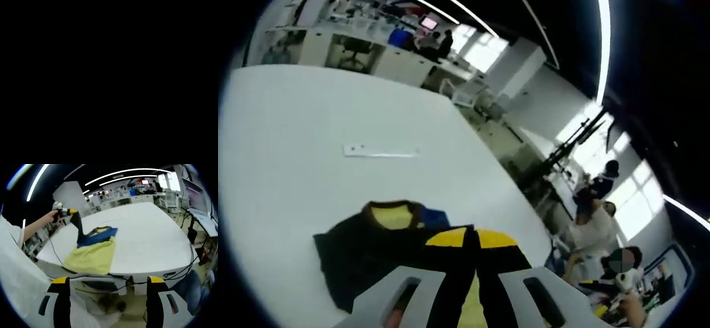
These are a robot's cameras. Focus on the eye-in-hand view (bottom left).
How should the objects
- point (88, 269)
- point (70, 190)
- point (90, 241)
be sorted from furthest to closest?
point (70, 190)
point (90, 241)
point (88, 269)

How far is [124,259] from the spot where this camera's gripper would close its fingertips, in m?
0.214

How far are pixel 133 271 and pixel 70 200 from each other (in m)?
3.668

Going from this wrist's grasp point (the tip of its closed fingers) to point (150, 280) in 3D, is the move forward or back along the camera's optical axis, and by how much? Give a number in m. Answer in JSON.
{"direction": "back", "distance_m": 0.044}

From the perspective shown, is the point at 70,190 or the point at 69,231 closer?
the point at 69,231

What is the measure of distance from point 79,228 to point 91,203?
2.784 meters

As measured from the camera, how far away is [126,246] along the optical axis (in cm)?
38.6

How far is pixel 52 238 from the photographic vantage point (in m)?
1.364

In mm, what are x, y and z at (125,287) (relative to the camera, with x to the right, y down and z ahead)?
(128, 295, 446)

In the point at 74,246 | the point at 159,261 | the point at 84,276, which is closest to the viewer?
the point at 84,276

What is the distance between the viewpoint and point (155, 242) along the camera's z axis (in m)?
0.327

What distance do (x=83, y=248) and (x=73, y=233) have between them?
532 millimetres

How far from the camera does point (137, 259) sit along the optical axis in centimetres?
30.3

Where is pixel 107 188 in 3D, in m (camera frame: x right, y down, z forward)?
(-0.077, -5.274, 5.158)

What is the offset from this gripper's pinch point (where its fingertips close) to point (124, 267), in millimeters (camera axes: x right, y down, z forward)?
(60, 39, 169)

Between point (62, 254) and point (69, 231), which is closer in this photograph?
point (62, 254)

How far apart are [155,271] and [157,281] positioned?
19.7 centimetres

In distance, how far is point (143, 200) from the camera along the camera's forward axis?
6.106ft

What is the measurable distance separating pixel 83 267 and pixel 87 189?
267.29 inches

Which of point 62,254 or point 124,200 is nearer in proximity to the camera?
point 62,254

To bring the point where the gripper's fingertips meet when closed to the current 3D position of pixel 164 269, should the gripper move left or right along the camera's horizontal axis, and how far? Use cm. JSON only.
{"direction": "right", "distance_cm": 21.6}

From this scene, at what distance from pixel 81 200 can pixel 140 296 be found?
4.015 meters

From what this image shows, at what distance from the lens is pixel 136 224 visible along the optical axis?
52.0 centimetres

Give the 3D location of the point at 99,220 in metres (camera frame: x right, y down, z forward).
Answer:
(-0.110, -0.318, 0.875)

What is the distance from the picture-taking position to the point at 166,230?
0.352 meters

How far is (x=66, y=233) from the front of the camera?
1.084 m

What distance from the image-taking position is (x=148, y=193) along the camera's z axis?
1.774m
